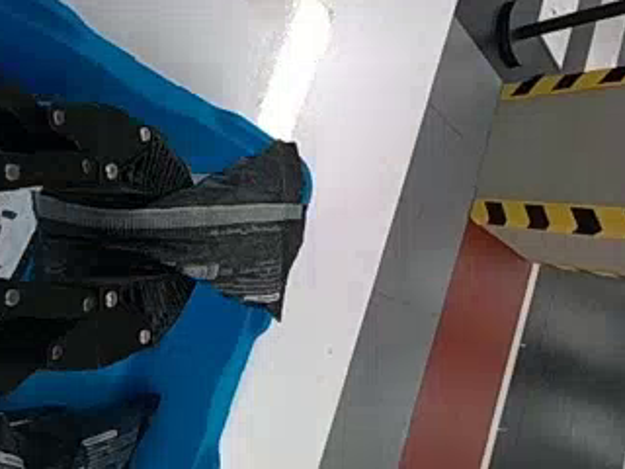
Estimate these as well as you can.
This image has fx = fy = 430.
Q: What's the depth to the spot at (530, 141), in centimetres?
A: 185.6 centimetres
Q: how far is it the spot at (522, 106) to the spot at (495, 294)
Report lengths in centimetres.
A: 99.3 centimetres
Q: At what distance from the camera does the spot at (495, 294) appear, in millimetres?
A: 2287 millimetres
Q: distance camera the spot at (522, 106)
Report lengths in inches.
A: 76.6 inches
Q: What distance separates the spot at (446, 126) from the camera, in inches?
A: 70.6 inches
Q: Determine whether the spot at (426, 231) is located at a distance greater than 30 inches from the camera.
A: yes
